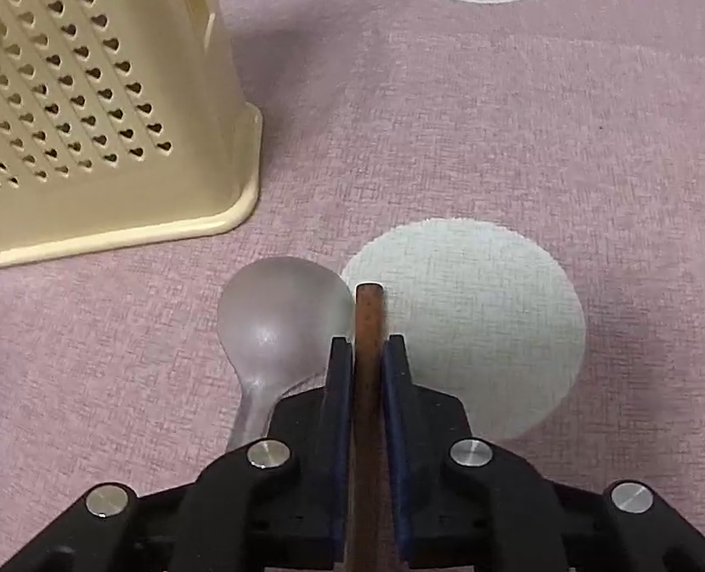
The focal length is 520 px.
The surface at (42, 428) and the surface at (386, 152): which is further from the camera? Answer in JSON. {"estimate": "surface at (386, 152)"}
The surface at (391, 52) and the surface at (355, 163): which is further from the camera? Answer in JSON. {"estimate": "surface at (391, 52)"}
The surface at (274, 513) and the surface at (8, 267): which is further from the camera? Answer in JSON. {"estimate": "surface at (8, 267)"}
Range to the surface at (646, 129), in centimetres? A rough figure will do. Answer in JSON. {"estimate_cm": 16}
